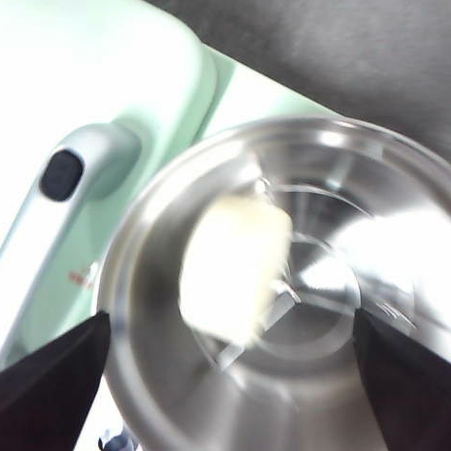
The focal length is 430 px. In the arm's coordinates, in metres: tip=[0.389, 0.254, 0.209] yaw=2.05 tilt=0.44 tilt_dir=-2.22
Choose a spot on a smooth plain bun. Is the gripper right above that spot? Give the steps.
Smooth plain bun: at (233, 265)
Spot straight below the gripper: (259, 295)
Offset right in the image: about -0.011 m
Offset up in the image: about 0.012 m
Image right, in the arm's axes = (cos(yaw), sin(yaw)) = (cos(2.05), sin(2.05)) = (-0.461, 0.887)
Image up, in the arm's axes = (-sin(yaw), cos(yaw)) = (-0.887, -0.461)
Move = offset right * image right + offset up * image up = -0.011 * (-0.461, 0.887) + 0.012 * (-0.887, -0.461) = (-0.006, -0.015) m
Target = tip + move = (0.389, 0.254) + (-0.006, -0.015) = (0.383, 0.239) m
Length of the move = sqrt((-0.006)^2 + (-0.015)^2) = 0.016 m
Lined up (within 0.02 m)? 0.016 < 0.02, so yes
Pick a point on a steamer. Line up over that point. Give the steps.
Steamer: at (300, 290)
Spot straight below the gripper: (259, 295)
Offset right in the image: about 0.016 m
Offset up in the image: about 0.000 m
Image right, in the arm's axes = (cos(yaw), sin(yaw)) = (cos(2.05), sin(2.05)) = (-0.461, 0.887)
Image up, in the arm's axes = (-sin(yaw), cos(yaw)) = (-0.887, -0.461)
Move = offset right * image right + offset up * image up = 0.016 * (-0.461, 0.887) + 0.000 * (-0.887, -0.461) = (-0.007, 0.014) m
Target = tip + move = (0.389, 0.254) + (-0.007, 0.014) = (0.382, 0.268) m
Length of the move = sqrt((-0.007)^2 + 0.014^2) = 0.016 m
Lined up to begin with (within 0.02 m)? 0.016 < 0.02, so yes
